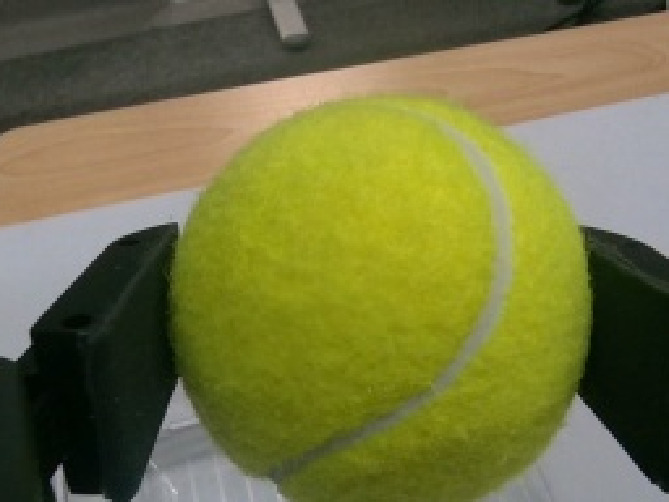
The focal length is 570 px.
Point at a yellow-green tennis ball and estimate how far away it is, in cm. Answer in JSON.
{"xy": [382, 307], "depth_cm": 7.7}
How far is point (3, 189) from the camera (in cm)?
33.0
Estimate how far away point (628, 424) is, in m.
0.090
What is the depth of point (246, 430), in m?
0.088
